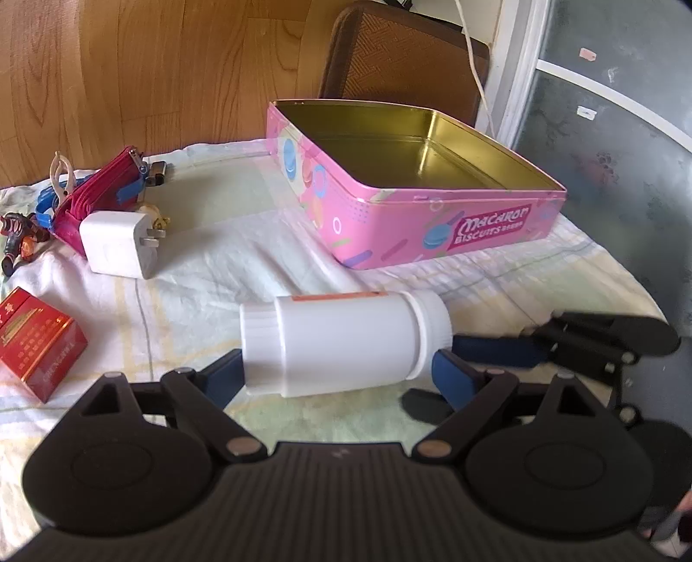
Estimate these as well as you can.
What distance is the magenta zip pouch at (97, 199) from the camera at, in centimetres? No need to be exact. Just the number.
19

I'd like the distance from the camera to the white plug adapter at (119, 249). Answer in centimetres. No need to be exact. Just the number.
19

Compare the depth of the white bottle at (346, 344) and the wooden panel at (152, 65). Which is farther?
wooden panel

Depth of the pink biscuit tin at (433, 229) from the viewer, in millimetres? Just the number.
253

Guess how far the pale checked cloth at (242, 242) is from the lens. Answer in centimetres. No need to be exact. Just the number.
26

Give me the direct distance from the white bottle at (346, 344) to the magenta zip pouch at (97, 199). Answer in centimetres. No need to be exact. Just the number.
22

